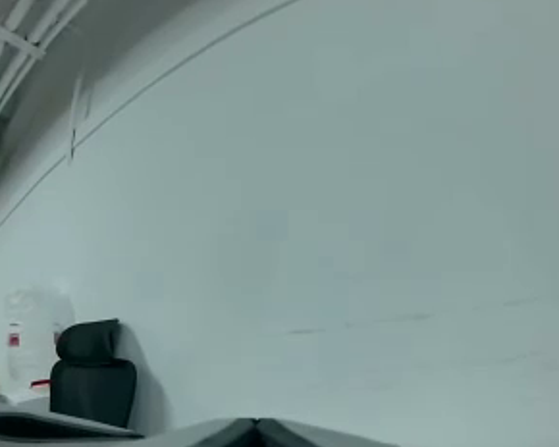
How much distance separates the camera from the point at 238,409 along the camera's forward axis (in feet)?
2.210

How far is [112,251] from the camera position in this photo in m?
1.047

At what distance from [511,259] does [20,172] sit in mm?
3009

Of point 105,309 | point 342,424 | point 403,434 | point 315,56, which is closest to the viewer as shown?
point 403,434

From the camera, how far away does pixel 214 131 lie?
3.077 ft

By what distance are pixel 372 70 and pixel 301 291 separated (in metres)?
0.616

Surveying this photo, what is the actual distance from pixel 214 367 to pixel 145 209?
24.36 inches

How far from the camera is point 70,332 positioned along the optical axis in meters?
0.922

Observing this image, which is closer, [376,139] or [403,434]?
[403,434]

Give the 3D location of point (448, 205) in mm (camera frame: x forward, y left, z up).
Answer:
(594, -363, 48)

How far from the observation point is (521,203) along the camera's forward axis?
1.729ft

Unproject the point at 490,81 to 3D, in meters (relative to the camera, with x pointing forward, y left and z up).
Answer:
(0.610, -0.506, 0.356)

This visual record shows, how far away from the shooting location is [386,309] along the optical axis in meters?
0.594

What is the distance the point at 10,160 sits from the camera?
7.158 feet

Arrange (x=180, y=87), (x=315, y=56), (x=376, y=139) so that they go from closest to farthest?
(x=376, y=139), (x=315, y=56), (x=180, y=87)

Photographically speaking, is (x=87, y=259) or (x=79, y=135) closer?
(x=87, y=259)

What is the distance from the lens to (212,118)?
958 mm

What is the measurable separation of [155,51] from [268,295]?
1311mm

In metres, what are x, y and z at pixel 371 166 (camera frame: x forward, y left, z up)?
(0.688, -0.217, 0.138)

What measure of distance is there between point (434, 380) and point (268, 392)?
0.394 meters

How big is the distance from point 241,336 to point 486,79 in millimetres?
895

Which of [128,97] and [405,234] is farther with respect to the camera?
[128,97]

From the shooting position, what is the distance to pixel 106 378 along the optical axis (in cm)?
79.0
